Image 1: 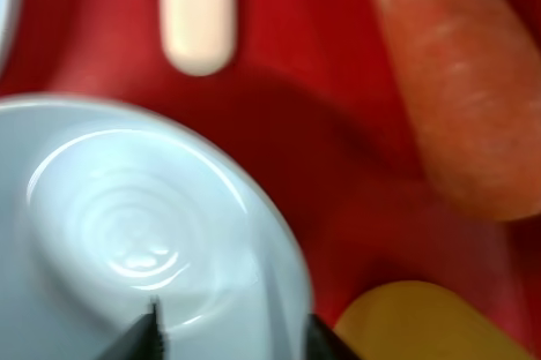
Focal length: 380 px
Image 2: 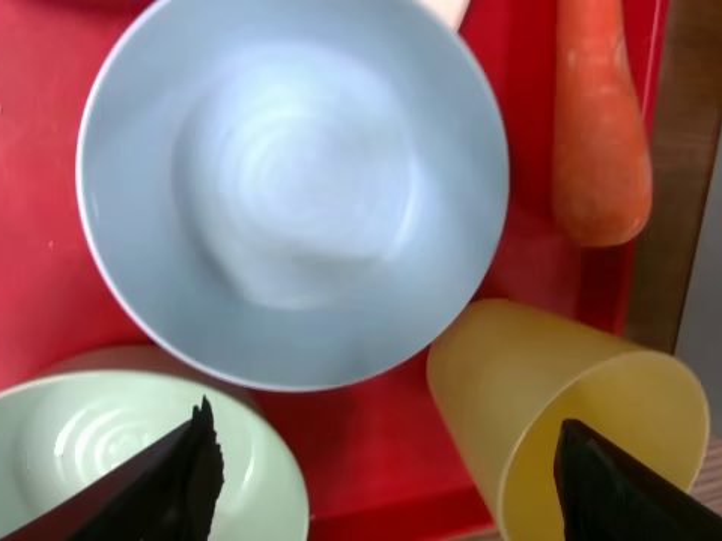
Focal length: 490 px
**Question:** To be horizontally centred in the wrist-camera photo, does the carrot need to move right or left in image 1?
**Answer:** left

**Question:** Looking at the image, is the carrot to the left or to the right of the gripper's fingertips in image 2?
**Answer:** right

